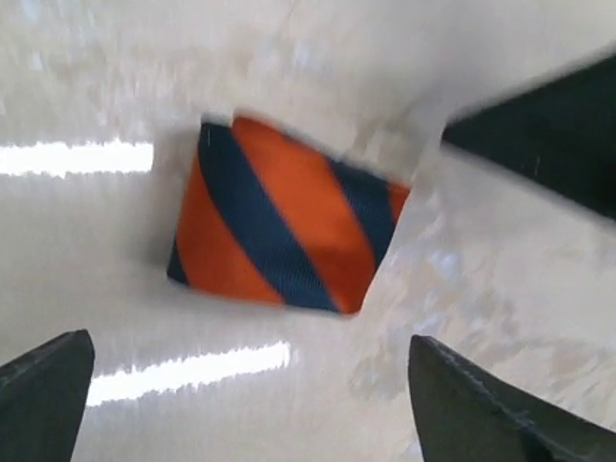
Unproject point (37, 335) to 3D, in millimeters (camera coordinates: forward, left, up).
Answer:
(210, 103, -40)

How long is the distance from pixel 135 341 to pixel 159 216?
0.171ft

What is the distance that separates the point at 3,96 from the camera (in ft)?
0.67

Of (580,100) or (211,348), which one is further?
(211,348)

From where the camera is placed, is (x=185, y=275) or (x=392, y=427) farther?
(x=392, y=427)

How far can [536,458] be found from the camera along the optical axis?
78mm

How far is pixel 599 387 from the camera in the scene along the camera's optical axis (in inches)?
15.87

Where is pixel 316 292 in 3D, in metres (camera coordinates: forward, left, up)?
(0.214, -0.003, -0.023)

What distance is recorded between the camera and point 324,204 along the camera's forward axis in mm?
211

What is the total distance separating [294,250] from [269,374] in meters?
0.08

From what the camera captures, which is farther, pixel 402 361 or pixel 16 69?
pixel 402 361

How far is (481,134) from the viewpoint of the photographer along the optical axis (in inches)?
9.25

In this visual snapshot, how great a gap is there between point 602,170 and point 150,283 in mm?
180

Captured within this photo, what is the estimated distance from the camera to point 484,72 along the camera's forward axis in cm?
33.8

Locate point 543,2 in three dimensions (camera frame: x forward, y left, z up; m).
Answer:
(0.365, -0.146, 0.142)

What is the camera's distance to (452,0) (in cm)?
32.3

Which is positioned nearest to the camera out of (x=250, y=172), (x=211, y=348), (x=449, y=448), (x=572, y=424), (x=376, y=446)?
(x=572, y=424)

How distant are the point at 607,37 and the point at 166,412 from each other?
1.231 ft

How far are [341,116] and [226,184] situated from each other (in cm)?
10.0

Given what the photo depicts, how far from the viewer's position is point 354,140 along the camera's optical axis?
0.29 m

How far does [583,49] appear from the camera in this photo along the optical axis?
387 mm

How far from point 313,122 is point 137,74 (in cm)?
8.5

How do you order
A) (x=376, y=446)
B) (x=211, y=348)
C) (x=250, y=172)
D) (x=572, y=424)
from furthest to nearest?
(x=376, y=446)
(x=211, y=348)
(x=250, y=172)
(x=572, y=424)
